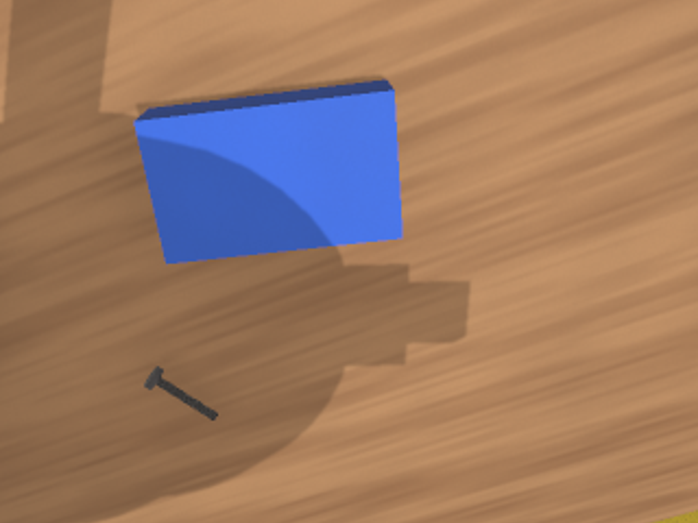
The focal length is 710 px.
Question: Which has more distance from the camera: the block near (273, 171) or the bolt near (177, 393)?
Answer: bolt

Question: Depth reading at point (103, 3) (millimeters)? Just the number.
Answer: 170

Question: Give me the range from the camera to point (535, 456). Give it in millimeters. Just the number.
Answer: 222

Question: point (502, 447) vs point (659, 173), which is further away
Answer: point (502, 447)

